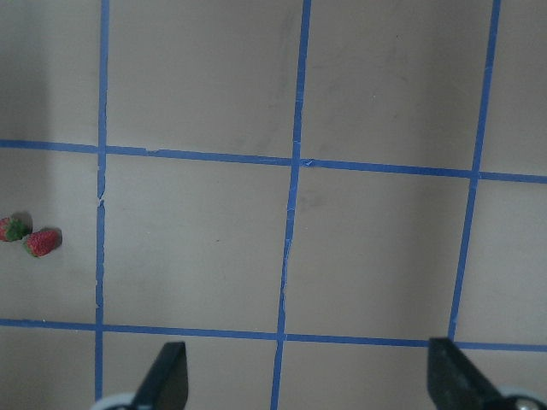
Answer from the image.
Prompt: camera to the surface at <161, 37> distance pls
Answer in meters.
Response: 0.48 m

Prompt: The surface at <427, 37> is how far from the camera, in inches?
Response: 19 in

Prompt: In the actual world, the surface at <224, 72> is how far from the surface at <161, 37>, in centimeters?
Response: 8 cm

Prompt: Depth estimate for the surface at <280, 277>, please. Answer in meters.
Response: 0.53 m

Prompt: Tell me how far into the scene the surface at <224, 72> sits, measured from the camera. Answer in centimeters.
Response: 49 cm

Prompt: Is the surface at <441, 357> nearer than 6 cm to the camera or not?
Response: no

